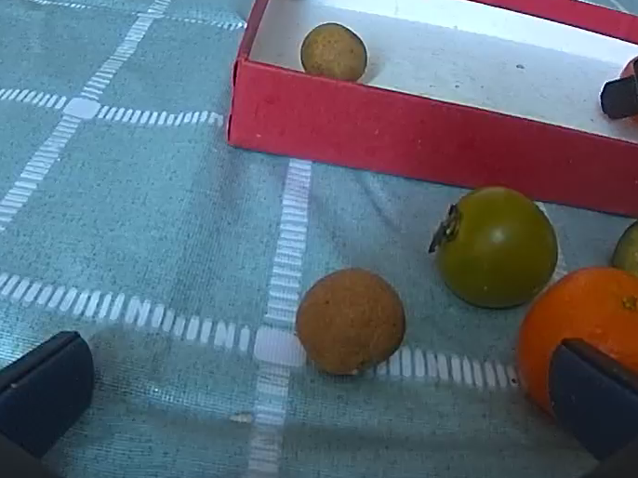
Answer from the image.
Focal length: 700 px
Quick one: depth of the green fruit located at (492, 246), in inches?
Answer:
7.4 inches
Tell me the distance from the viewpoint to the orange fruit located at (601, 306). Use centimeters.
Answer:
15.8 centimeters
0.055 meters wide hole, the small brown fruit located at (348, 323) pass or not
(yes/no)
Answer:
yes
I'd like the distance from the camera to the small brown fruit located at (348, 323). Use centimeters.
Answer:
16.1 centimeters
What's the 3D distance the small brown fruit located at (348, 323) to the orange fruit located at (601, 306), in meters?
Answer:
0.062 meters
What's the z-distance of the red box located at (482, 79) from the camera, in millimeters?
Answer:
345 millimeters
